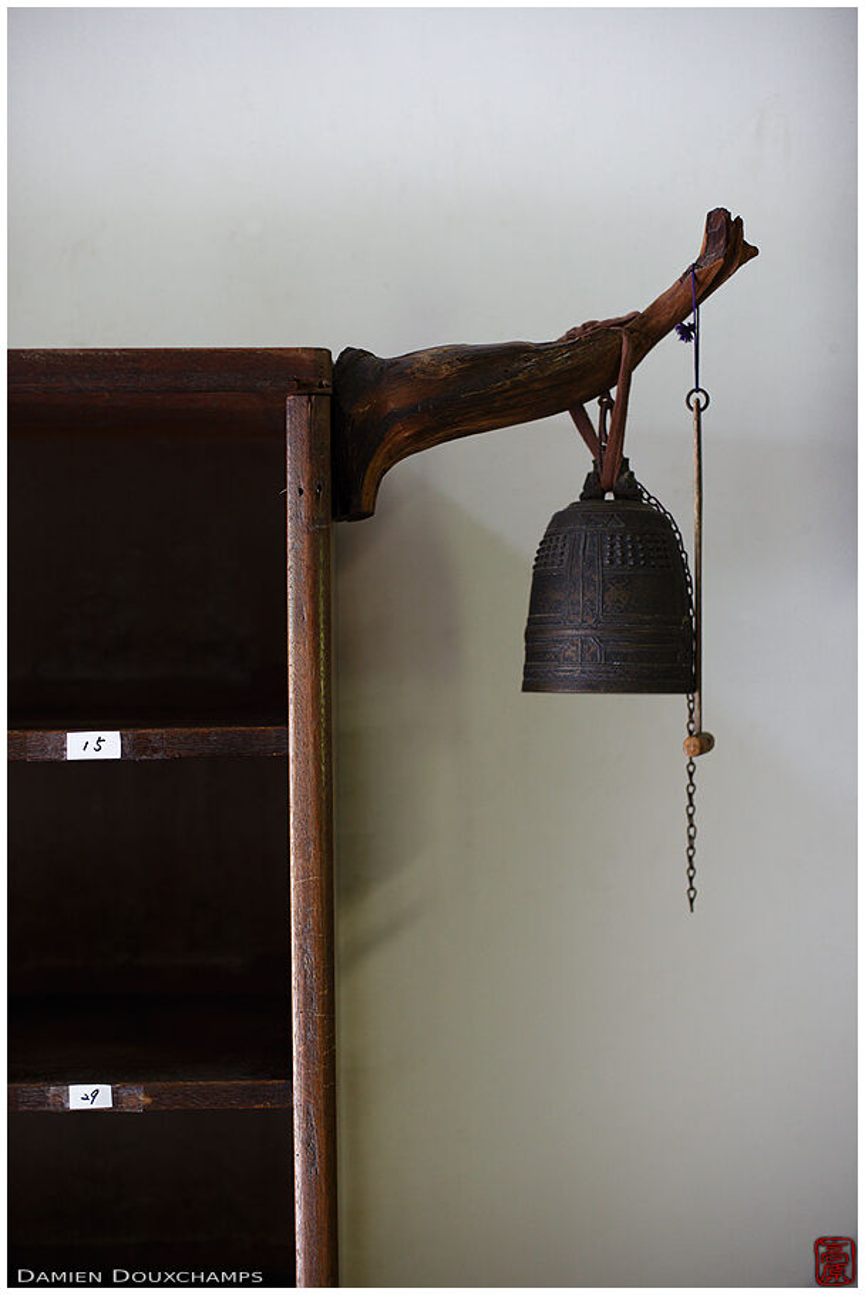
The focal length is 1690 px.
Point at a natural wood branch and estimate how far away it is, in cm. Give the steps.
Pixel: (498, 379)
Endpoints: (336, 450), (754, 254)
Size in pixels = √((754 − 336)² + (450 − 254)²) = 462 px
Physical size ≈ 35.4 cm
Depth = focal length × physical size / size in pixels = 1690 × 35.4 / 462 = 129.5 cm
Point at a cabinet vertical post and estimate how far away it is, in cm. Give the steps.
Pixel: (315, 828)
Endpoints: (308, 394), (315, 1284)
Size in pixels = √((315 − 308)² + (1284 − 394)²) = 890 px
Physical size ≈ 65.6 cm
Depth = focal length × physical size / size in pixels = 1690 × 65.6 / 890 = 124.6 cm
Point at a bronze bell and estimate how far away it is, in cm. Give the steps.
Pixel: (611, 599)
Endpoints: (605, 690), (622, 460)
Size in pixels = √((622 − 605)² + (690 − 460)²) = 231 px
Physical size ≈ 17.7 cm
Depth = focal length × physical size / size in pixels = 1690 × 17.7 / 231 = 129.5 cm
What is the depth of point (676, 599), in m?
1.30
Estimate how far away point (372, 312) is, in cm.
158.2
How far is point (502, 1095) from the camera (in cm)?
157.4
